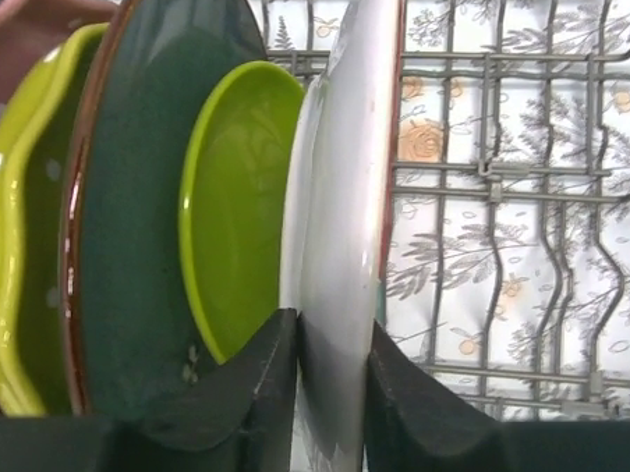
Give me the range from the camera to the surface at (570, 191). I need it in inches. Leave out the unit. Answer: 12.2
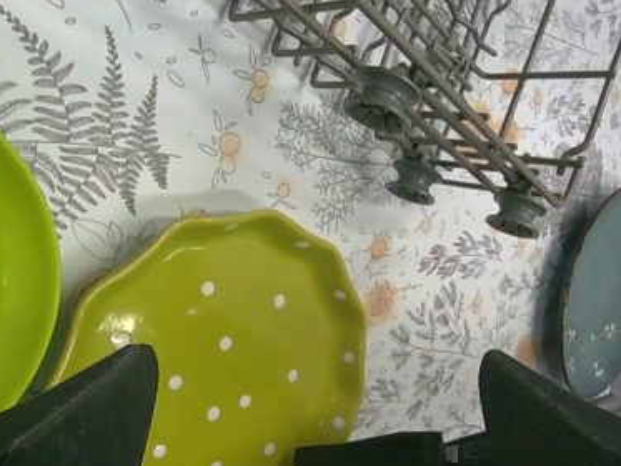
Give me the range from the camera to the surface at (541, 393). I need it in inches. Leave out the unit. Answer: 4.3
